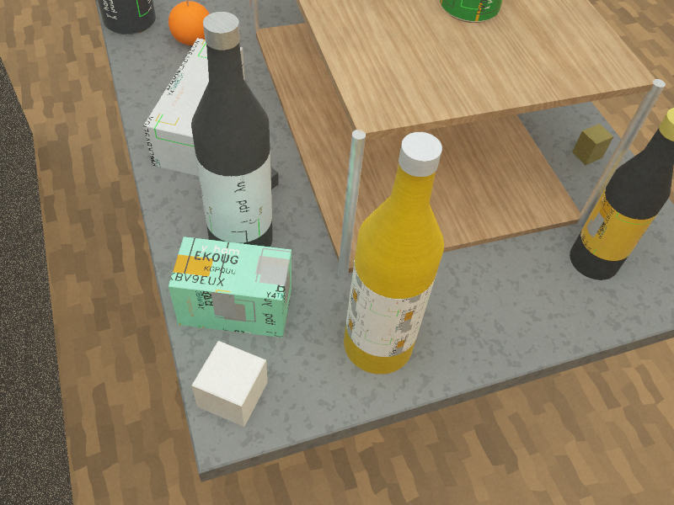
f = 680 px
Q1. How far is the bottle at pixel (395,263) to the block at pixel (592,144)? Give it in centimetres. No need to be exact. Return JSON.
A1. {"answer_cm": 47}

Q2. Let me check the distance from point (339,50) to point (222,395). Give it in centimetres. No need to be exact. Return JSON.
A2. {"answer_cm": 36}

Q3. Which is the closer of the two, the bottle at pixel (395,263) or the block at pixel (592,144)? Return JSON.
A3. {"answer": "bottle"}

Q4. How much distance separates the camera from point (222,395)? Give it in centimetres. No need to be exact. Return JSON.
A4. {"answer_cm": 64}

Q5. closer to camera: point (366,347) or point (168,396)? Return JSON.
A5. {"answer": "point (366,347)"}

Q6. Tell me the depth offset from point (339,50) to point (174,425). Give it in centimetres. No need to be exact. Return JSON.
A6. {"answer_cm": 91}

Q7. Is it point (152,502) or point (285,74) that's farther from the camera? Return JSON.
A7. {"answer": "point (152,502)"}

